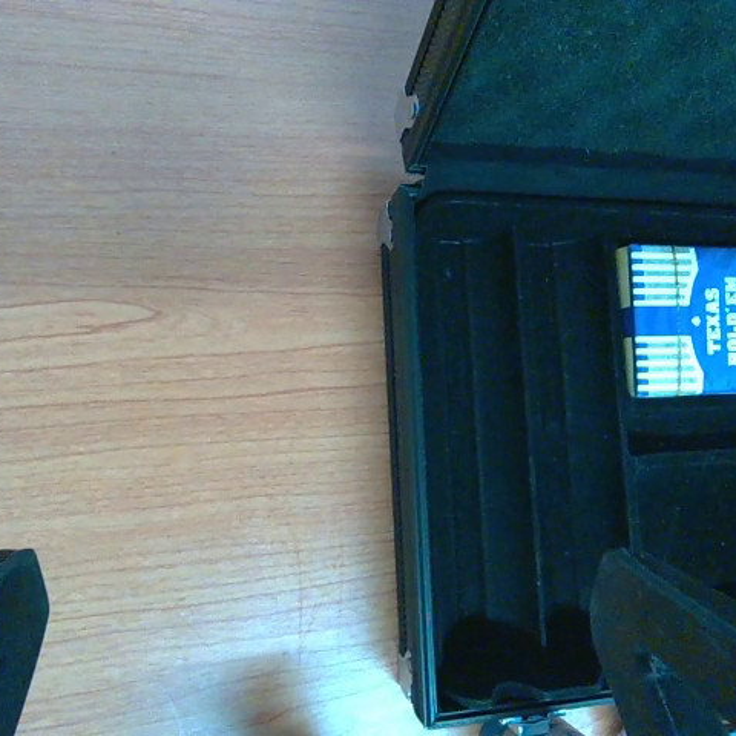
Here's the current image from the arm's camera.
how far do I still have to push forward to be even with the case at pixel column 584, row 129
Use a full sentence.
Looking down the gripper's axis, the fingertips are behind the case at pixel column 584, row 129 by 0.177 m.
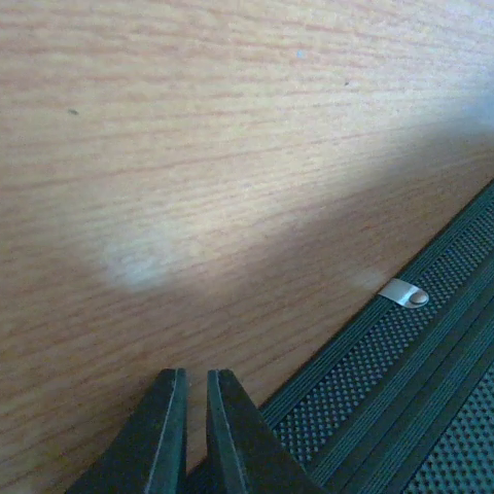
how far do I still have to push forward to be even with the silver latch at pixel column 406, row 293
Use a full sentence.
Looking down the gripper's axis, the fingertips are behind the silver latch at pixel column 406, row 293 by 0.054 m.
